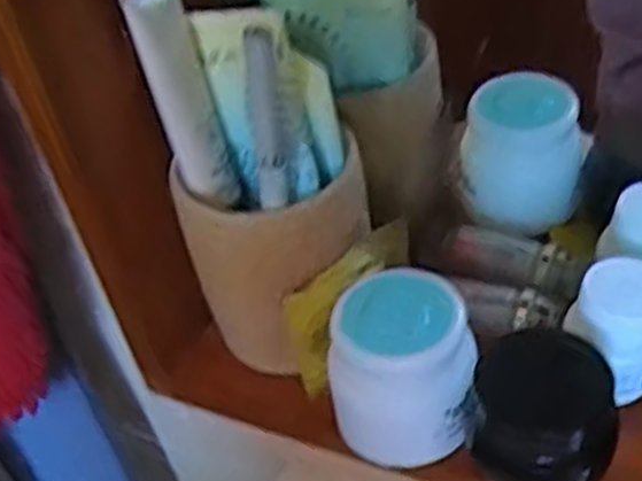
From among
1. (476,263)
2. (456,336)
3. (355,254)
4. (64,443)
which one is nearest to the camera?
(456,336)

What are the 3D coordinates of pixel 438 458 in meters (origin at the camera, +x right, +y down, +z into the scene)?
(0.045, 0.083, 0.345)

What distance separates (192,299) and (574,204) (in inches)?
7.36

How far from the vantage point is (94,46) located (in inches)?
12.90

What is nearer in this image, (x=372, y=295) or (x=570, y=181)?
(x=372, y=295)

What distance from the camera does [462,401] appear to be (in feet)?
1.097

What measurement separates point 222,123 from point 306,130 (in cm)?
3.7

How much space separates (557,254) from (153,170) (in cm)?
17.2

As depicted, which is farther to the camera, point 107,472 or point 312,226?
point 107,472

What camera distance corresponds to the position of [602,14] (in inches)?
28.53

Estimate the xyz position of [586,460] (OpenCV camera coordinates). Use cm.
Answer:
(9.3, 7.7, 31.2)

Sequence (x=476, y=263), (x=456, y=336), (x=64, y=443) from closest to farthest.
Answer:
(x=456, y=336), (x=476, y=263), (x=64, y=443)

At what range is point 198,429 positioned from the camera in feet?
2.281

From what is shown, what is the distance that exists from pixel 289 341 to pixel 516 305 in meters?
0.095

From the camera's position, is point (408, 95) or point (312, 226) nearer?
point (312, 226)

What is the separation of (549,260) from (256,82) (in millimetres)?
156

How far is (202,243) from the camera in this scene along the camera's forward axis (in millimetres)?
362

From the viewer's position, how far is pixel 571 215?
44.3 cm

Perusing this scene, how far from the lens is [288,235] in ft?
1.120

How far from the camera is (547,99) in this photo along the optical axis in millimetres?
413

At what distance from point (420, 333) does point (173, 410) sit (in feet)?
1.249

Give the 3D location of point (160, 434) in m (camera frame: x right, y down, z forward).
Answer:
(-0.117, 0.142, 0.673)

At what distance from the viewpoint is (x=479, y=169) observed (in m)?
0.425
